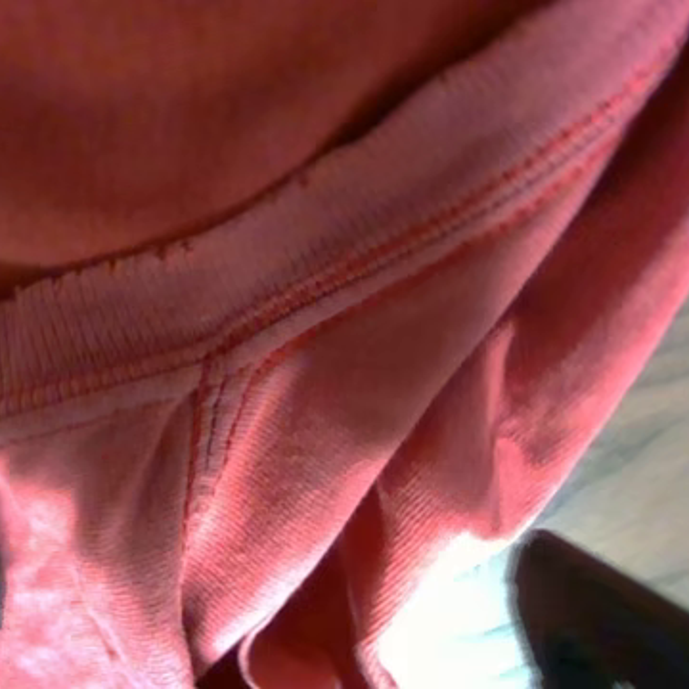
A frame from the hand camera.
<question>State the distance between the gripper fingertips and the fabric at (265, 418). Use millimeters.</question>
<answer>24</answer>
